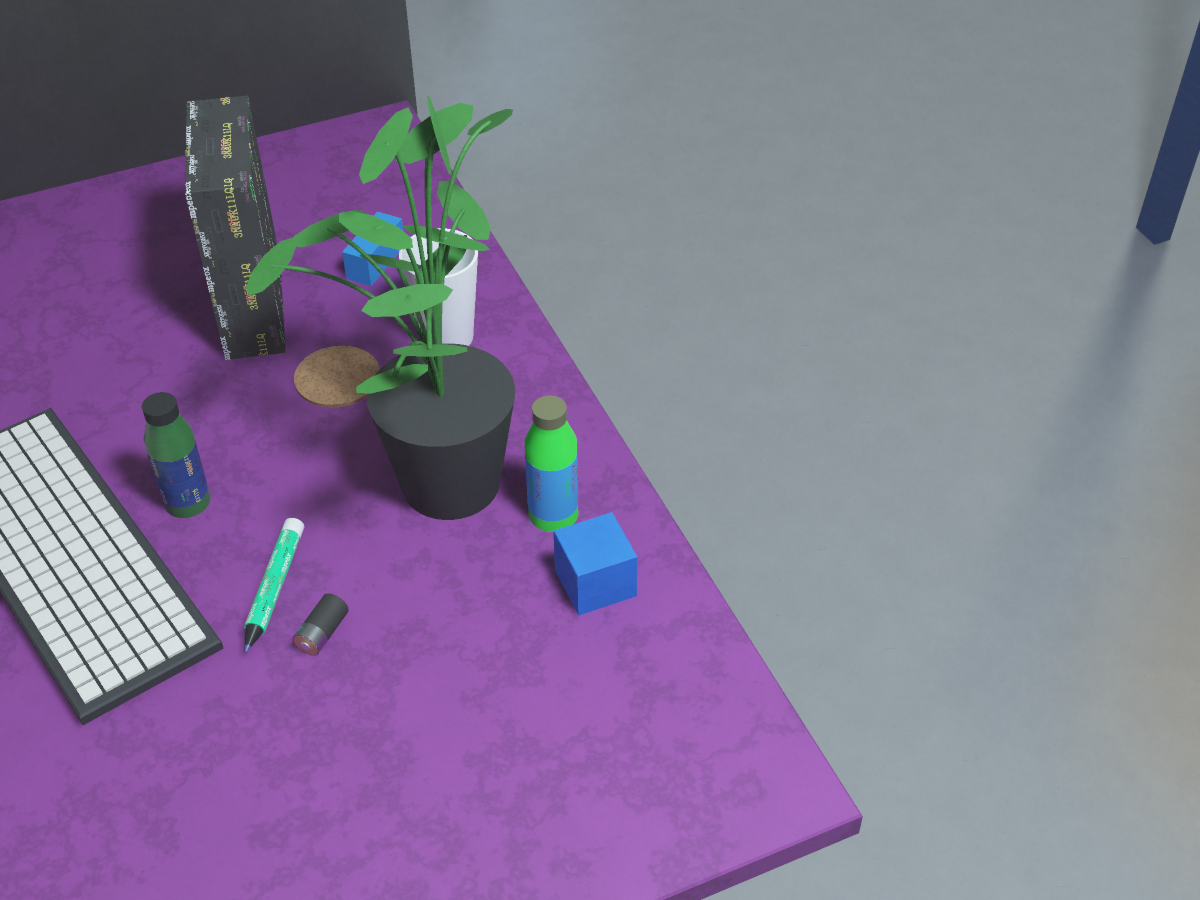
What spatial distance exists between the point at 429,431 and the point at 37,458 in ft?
1.326

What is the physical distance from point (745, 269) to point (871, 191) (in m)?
0.327

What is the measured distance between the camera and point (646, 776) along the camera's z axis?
4.123 feet

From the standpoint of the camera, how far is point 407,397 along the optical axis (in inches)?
54.68

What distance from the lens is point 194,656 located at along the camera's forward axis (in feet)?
4.350

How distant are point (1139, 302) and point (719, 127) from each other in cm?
84.7

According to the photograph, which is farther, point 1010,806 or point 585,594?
point 1010,806

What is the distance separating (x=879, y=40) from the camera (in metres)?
3.176

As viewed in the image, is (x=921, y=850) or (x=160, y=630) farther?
(x=921, y=850)

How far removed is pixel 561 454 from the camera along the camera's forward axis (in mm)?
1366

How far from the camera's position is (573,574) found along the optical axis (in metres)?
1.340

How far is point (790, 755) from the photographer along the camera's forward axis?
1270 mm

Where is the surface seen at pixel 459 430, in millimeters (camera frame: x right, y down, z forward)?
(-123, -17, 1360)

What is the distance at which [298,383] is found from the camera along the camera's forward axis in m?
1.568

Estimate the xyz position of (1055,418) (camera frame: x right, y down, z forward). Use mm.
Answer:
(709, -49, 2426)

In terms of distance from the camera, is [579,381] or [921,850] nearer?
[579,381]

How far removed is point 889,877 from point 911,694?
27.4cm
